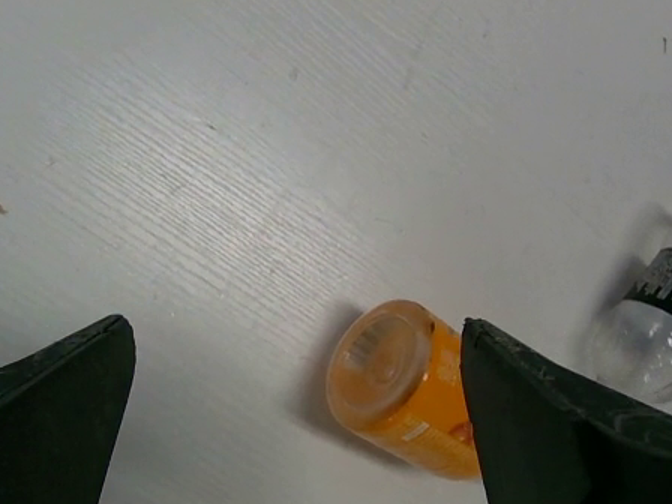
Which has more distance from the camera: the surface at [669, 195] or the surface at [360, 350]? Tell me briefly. Probably the surface at [669, 195].
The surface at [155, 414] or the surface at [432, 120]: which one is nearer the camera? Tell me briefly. the surface at [155, 414]
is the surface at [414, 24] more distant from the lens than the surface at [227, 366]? Yes
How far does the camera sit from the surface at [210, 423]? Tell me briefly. Maybe 27.5 centimeters.
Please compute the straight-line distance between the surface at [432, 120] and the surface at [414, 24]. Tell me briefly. Approximately 5.3 centimeters.
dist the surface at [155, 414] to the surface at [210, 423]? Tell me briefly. Looks like 2.6 centimeters.
